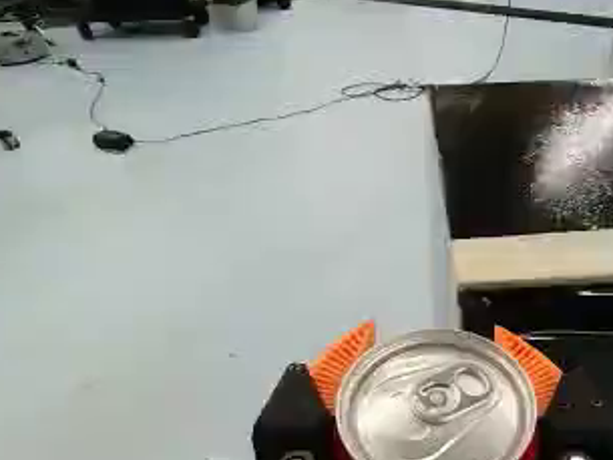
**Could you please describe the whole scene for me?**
A gripper with orange ridged fingers is holding a drink can, seen from above, at the bottom of the picture. Behind it is a wide pale surface with a thin dark cable running across it. On the right are a dark, shiny panel with a bright reflection and a pale, wood-coloured bar.

**What's the range from the camera to the floor at pixel (83, 446) (m)?**
1.20 metres.

**Tell me the depth offset from the spot at pixel (366, 215) to the spot at pixel (59, 195). Use m.**
Close to 0.47 metres.

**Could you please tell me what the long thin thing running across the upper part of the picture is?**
It is a dark cable, loosely looped near the middle.

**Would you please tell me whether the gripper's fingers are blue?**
No, they are orange.

